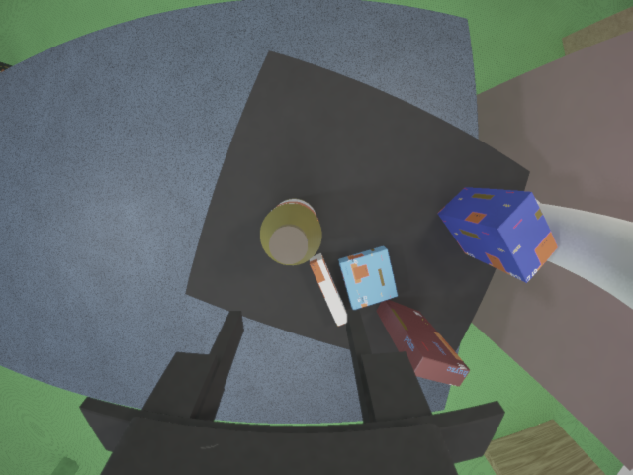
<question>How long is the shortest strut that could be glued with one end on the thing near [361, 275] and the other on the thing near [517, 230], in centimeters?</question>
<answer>8.8 cm</answer>
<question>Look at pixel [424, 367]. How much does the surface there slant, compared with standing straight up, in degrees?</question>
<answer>89°</answer>
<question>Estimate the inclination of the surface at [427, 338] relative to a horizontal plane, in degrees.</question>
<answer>90°</answer>
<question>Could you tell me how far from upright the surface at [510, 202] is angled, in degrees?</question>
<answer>0°</answer>
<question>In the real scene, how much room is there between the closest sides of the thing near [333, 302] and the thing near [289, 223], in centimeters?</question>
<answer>2.3 cm</answer>
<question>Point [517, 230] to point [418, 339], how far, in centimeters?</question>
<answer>15.1 cm</answer>
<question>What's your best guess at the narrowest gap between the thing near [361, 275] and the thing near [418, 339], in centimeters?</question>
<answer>0.5 cm</answer>
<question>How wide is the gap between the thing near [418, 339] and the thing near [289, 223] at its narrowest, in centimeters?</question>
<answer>13.1 cm</answer>
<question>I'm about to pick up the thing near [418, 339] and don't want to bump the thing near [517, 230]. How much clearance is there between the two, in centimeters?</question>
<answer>10.6 cm</answer>
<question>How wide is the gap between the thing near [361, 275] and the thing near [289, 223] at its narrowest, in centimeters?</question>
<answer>4.7 cm</answer>
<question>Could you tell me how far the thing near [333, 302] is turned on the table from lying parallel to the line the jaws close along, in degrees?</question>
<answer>68°</answer>
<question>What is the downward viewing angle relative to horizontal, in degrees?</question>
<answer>80°</answer>
